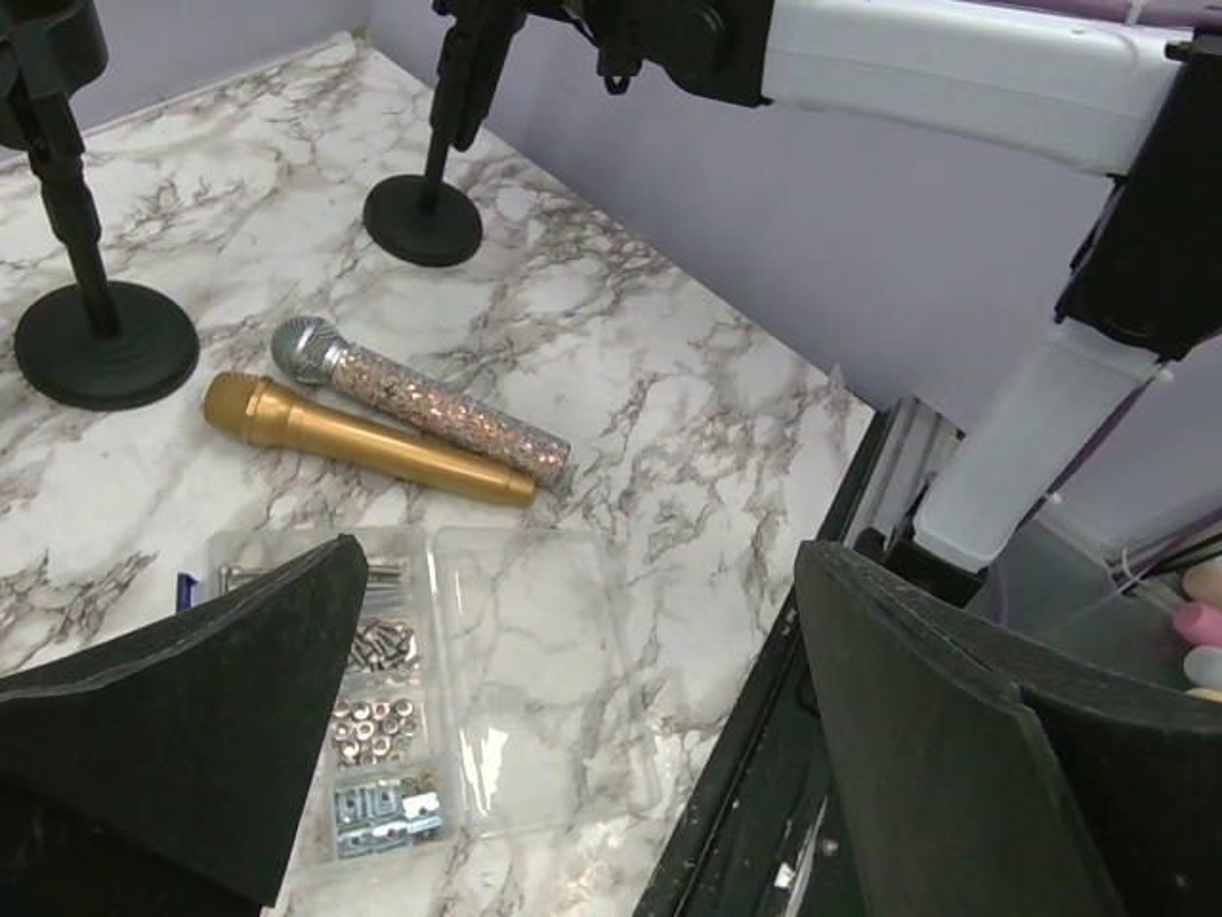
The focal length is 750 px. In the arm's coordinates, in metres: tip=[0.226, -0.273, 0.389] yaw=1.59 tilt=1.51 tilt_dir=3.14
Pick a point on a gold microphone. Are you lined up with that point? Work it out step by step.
Gold microphone: at (249, 405)
Where the gripper would land, going straight down: (393, 853)
Error right in the image ≈ -0.144 m
Error up in the image ≈ 0.255 m
Image right, in the arm's axes = (cos(yaw), sin(yaw)) = (cos(1.59), sin(1.59)) = (-0.019, 1.000)
Image up, in the arm's axes = (-sin(yaw), cos(yaw)) = (-1.000, -0.019)
Move = error right × image right + error up × image up = -0.144 × (-0.019, 1.000) + 0.255 × (-1.000, -0.019) = (-0.252, -0.149) m
Target = tip + move = (0.226, -0.273) + (-0.252, -0.149) = (-0.026, -0.422) m
Distance to move = √((-0.252)² + (-0.149)²) = 0.293 m
Lined up (within 0.02 m)? 0.293 ≥ 0.02, so no
